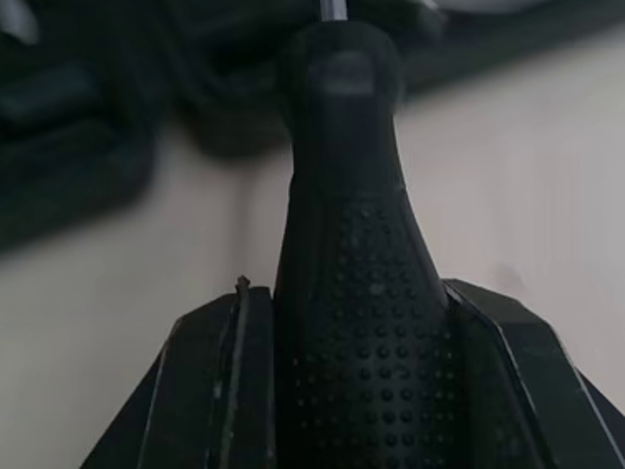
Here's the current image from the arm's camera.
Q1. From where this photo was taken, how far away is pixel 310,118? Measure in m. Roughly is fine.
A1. ~0.09 m

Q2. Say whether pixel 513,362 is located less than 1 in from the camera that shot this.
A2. Nope

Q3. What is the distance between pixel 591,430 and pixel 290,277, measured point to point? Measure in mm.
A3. ~39 mm

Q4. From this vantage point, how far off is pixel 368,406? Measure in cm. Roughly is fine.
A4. ~7 cm

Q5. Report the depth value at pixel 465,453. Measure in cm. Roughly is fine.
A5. ~7 cm

